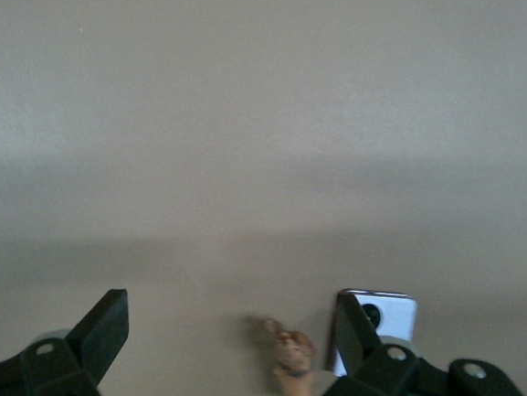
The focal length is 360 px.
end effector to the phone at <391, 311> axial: 169 mm
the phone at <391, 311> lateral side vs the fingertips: right
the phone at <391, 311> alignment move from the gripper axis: right 142 mm, down 79 mm
